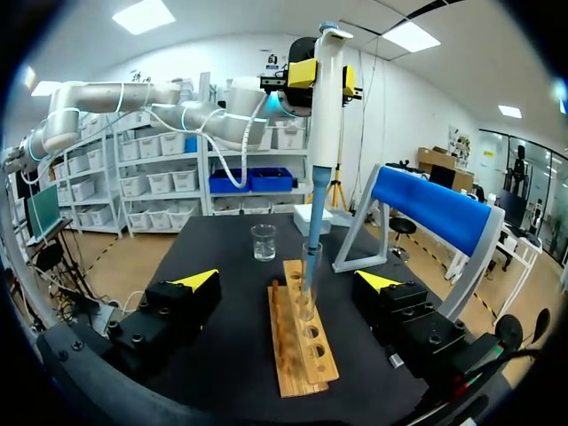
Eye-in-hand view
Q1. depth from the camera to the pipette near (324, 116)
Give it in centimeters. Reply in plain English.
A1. The camera is separated from the pipette near (324, 116) by 13.1 cm.

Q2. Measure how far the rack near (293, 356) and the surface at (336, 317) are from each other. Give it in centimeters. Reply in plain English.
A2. The distance from the rack near (293, 356) to the surface at (336, 317) is 12.5 cm.

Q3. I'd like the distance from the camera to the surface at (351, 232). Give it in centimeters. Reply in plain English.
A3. The scene depth at the surface at (351, 232) is 41.2 cm.

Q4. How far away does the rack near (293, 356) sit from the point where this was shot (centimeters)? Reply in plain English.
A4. The image puts the rack near (293, 356) at a depth of 22.3 cm.

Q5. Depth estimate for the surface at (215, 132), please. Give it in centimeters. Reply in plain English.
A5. The z-distance from the camera to the surface at (215, 132) is 39.1 cm.

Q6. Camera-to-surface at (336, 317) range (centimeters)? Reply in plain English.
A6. By my estimate, the surface at (336, 317) is 31.2 cm from the camera.

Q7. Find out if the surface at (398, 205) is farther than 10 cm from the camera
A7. yes

